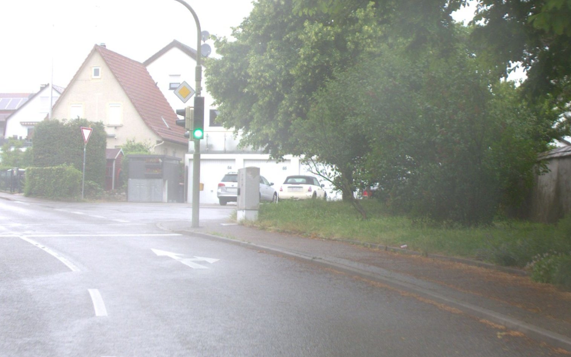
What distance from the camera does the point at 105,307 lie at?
13.8 meters

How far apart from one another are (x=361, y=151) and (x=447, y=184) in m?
5.80

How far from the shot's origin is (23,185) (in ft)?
212

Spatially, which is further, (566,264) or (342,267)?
(342,267)

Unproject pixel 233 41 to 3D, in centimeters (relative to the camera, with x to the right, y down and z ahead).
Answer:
(-155, -401, 3821)

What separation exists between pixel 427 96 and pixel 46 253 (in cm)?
988

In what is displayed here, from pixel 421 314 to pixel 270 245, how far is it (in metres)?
11.1

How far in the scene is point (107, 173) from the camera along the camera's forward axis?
6187cm

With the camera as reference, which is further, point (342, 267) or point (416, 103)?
point (416, 103)

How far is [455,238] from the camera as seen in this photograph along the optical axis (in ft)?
73.1

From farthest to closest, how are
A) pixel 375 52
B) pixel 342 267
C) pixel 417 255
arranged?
pixel 375 52, pixel 417 255, pixel 342 267

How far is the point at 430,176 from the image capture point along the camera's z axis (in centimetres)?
2573

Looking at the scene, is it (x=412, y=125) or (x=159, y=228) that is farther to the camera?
(x=159, y=228)

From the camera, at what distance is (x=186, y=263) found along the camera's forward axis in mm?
19725

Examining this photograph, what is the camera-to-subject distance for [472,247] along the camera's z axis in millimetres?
21028

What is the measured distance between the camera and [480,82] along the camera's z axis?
1032 inches

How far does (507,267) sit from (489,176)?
782cm

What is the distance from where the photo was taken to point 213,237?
89.2 feet

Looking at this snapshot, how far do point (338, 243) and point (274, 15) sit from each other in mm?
14388

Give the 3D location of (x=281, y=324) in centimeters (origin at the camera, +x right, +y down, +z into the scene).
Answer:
(-4, 140, 1249)

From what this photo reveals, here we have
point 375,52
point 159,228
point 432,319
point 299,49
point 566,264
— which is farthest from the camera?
point 299,49

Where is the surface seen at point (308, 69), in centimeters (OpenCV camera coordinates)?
(61, -289, 3463)

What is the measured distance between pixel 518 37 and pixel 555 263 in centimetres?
779
